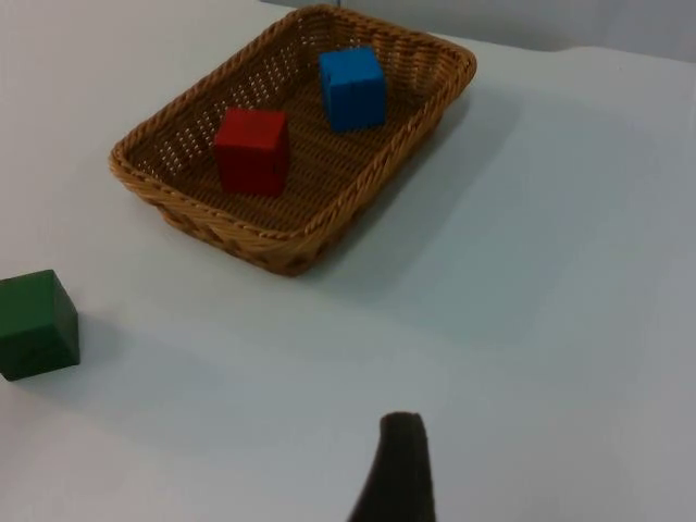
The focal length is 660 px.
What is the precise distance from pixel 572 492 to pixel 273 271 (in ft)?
0.84

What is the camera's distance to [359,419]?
43.0cm

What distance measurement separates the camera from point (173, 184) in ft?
1.83

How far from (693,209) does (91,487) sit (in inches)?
19.48

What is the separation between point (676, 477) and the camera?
0.40m

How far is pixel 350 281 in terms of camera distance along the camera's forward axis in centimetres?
50.7

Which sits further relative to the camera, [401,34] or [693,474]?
[401,34]

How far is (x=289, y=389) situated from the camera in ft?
1.46

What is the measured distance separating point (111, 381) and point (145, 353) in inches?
1.13

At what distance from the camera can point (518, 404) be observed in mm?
434

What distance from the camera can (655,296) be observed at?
0.49 metres

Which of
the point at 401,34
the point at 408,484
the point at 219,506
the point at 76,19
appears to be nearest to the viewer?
the point at 408,484

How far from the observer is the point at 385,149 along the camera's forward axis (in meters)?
0.51

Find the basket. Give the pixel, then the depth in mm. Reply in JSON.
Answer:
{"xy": [285, 247], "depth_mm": 447}

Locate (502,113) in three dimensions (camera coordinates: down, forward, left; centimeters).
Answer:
(-15.9, 63.7, -14.9)

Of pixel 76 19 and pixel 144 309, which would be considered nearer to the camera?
pixel 144 309

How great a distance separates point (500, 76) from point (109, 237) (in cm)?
41.2

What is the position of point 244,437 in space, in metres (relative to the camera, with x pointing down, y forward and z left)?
(0.101, 0.424, 0.065)
